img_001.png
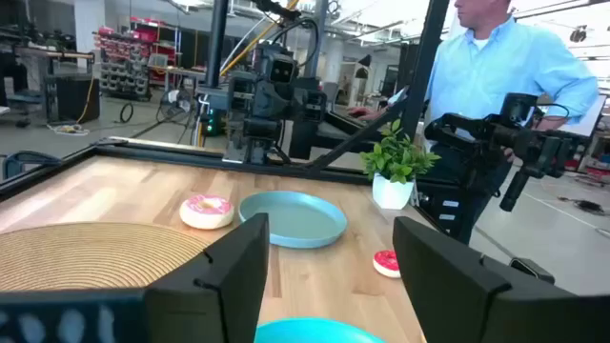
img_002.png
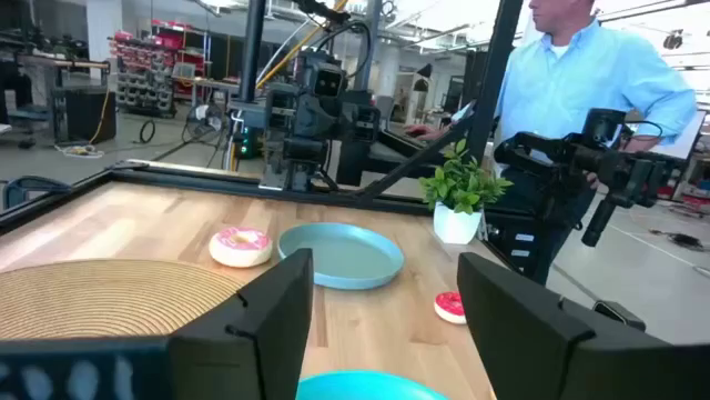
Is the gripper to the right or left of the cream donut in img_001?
right

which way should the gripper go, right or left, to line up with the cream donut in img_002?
left

